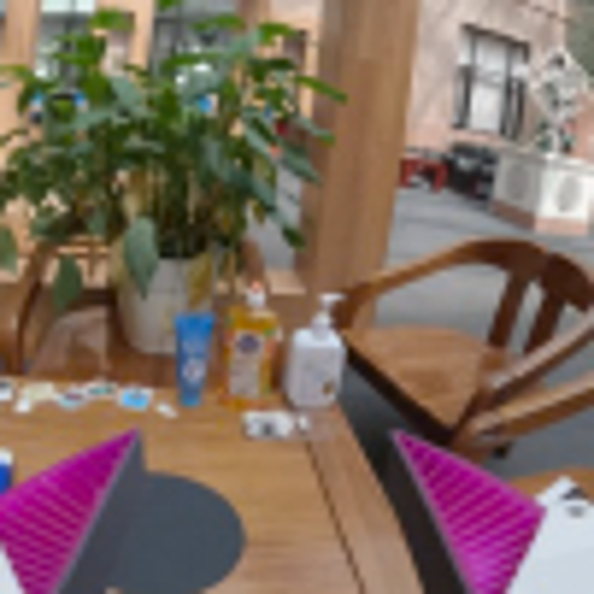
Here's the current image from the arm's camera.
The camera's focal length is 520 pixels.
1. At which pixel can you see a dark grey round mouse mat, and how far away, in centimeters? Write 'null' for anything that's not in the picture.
(179, 526), 57.7cm
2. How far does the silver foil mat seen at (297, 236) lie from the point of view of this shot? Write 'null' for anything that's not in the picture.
null
